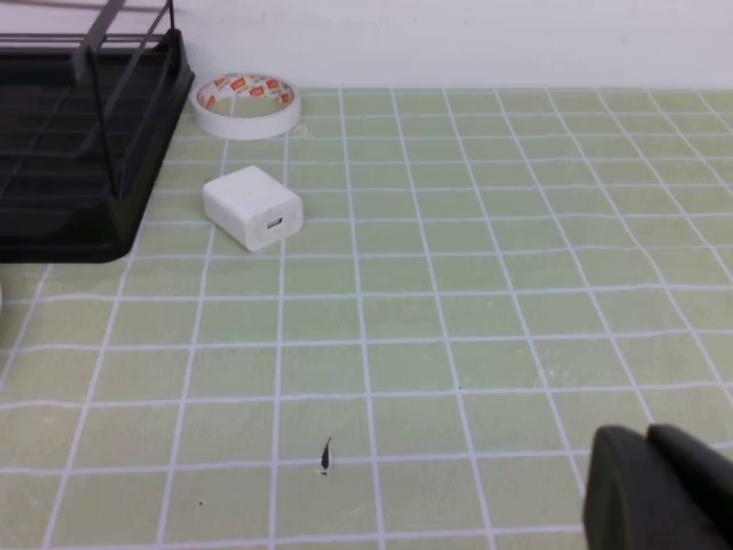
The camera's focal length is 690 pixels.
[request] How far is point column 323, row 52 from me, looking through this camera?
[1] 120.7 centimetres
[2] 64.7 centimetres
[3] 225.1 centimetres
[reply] 2
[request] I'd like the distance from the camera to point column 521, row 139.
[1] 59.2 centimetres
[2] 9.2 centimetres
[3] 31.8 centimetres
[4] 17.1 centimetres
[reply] 1
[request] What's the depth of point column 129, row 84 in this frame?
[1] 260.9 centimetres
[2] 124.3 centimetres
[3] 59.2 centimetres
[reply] 3
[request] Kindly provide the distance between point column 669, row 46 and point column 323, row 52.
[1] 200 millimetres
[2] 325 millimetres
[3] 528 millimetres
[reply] 2
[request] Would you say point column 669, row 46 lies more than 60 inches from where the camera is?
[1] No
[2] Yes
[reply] 1
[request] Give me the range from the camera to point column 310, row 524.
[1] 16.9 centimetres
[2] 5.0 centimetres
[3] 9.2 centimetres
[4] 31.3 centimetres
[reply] 4
